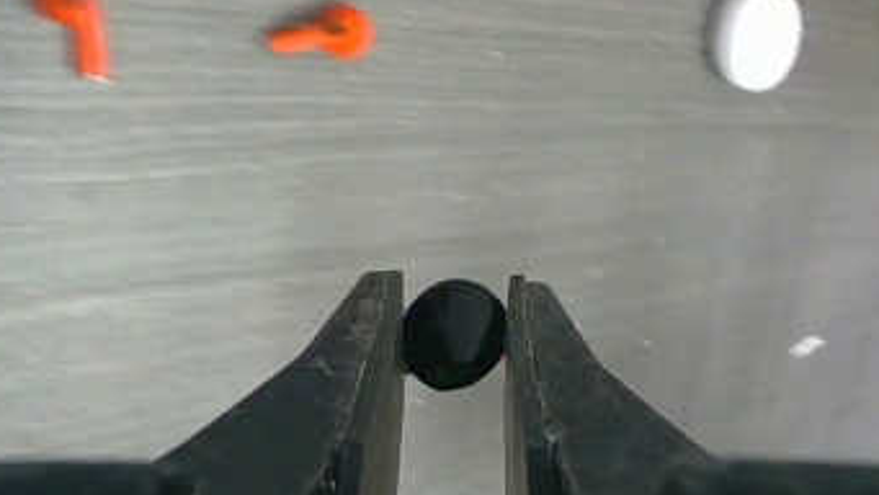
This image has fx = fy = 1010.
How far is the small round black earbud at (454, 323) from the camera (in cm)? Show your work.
Physical span ≈ 1.5 cm
Opposite edges: (454, 279), (454, 390)
Span in pixels = 390 - 279 = 111 px
Depth = focal length × physical span / span in pixels = 1010 × 1.5 / 111 = 13.6 cm
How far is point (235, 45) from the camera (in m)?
0.291
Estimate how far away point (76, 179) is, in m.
0.267
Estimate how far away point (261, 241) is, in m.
0.313
